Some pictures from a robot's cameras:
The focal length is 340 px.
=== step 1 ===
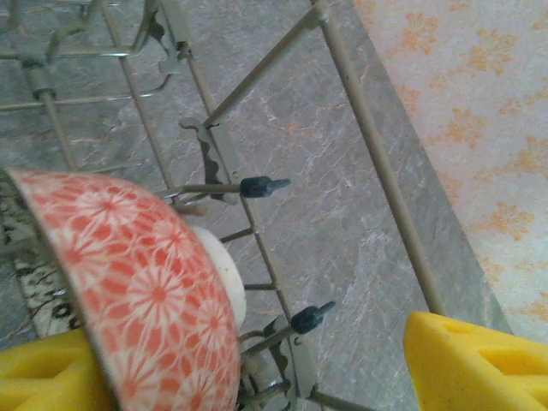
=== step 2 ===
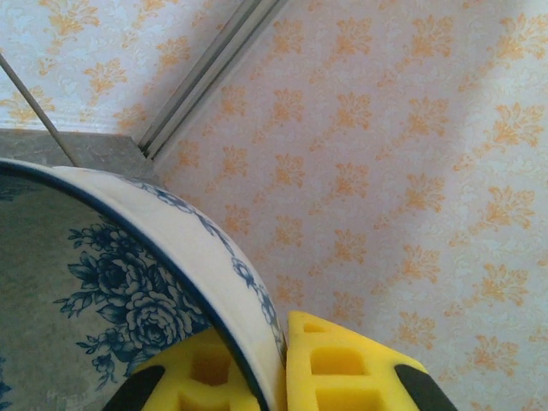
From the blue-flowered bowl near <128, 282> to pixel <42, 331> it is 1.4 inches.
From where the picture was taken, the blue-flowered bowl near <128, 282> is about 4.6 inches away.
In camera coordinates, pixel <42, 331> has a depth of 4.6 inches.
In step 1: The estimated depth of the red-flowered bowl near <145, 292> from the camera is 2.9 inches.
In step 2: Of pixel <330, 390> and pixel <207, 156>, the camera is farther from pixel <207, 156>.
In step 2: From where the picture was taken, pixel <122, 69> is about 17.0 inches away.
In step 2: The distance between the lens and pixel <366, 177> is 17.9 inches.
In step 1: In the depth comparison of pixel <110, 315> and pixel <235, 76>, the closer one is pixel <110, 315>.
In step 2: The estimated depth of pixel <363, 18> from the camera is 16.8 inches.
